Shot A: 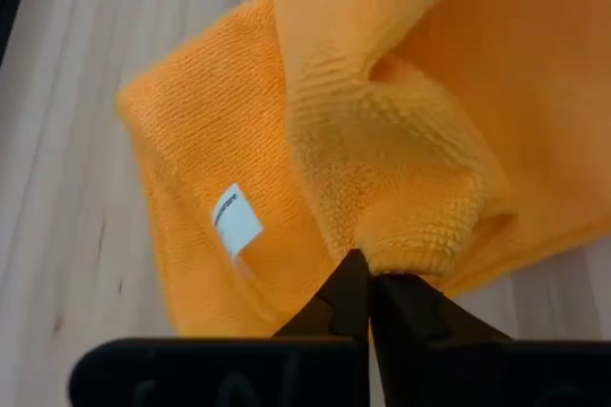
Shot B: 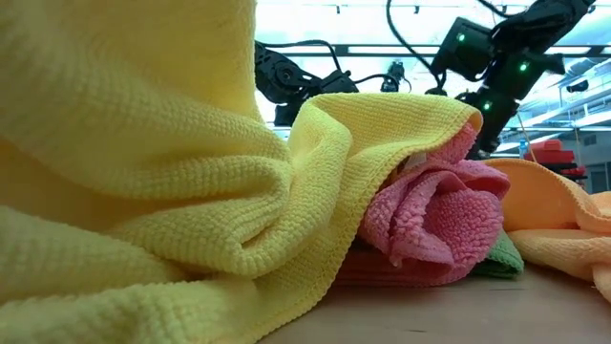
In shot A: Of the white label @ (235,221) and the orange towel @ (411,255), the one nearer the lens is the orange towel.
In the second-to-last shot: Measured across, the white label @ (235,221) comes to 15 millimetres.
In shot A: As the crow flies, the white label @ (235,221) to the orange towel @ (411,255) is 72 millimetres.
